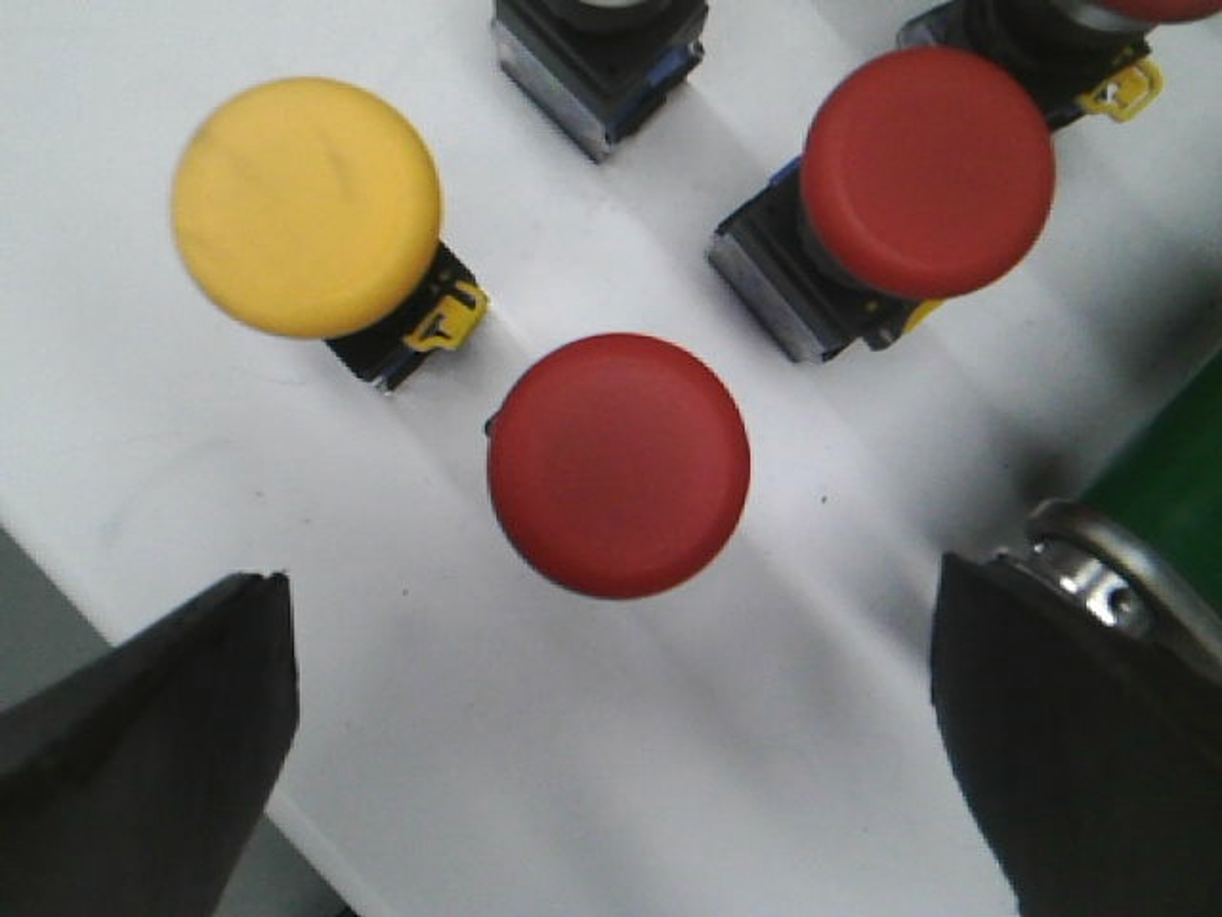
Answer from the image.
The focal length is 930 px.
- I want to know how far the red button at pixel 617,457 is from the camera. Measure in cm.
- 13.4 centimeters
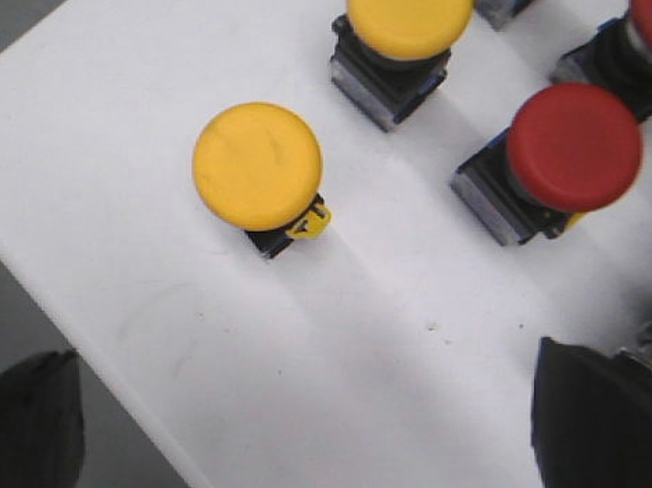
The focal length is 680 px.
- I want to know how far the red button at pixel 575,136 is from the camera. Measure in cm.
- 19.6 centimeters
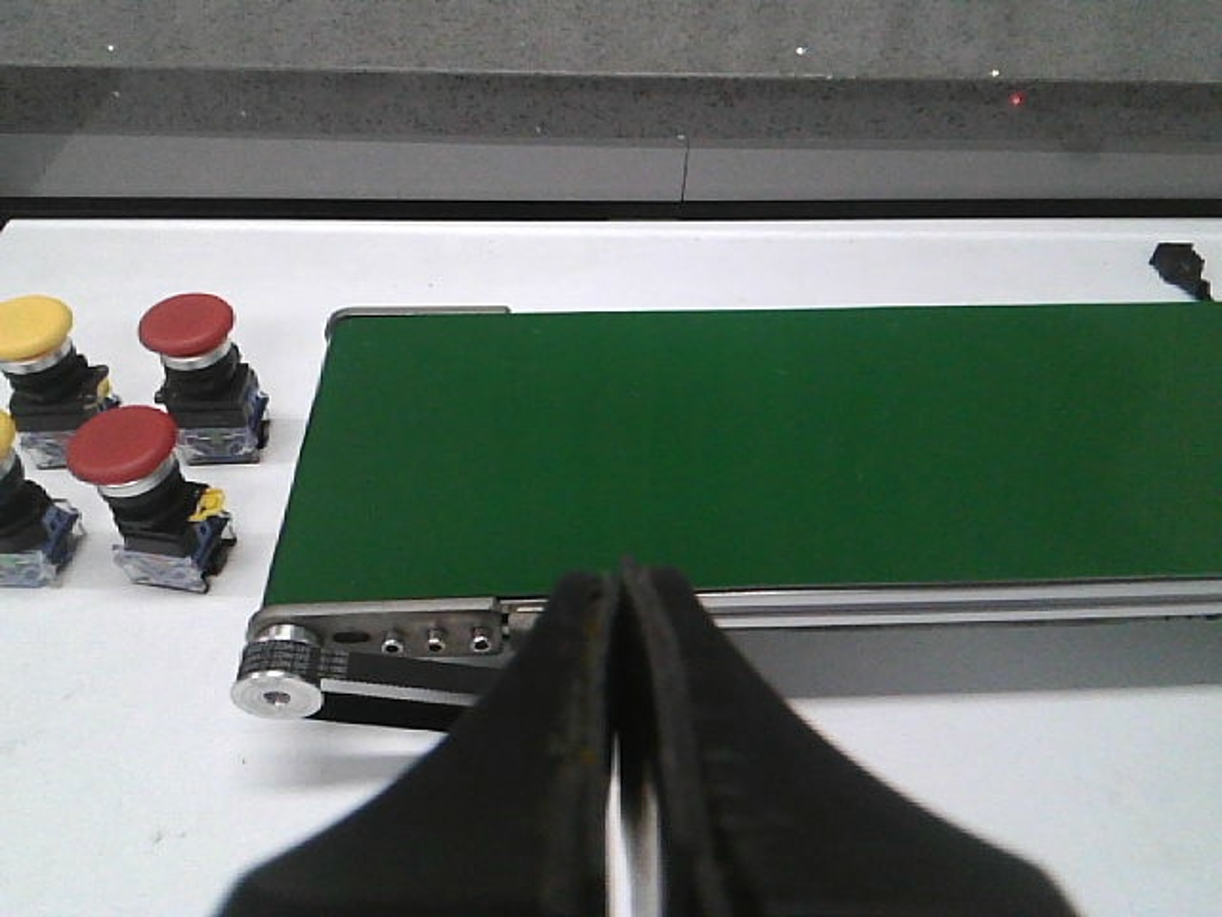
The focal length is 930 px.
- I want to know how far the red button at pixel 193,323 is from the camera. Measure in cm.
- 39.3 centimeters
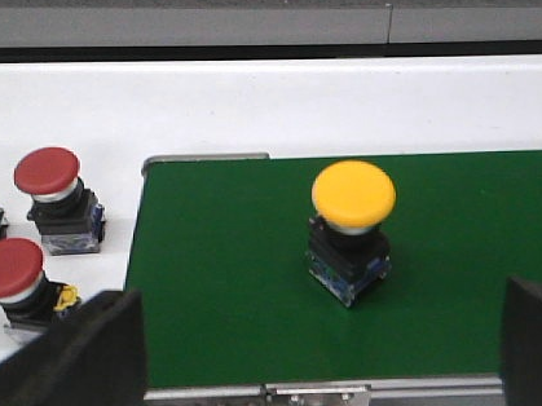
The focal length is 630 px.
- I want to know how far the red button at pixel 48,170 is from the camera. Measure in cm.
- 38.3 centimeters
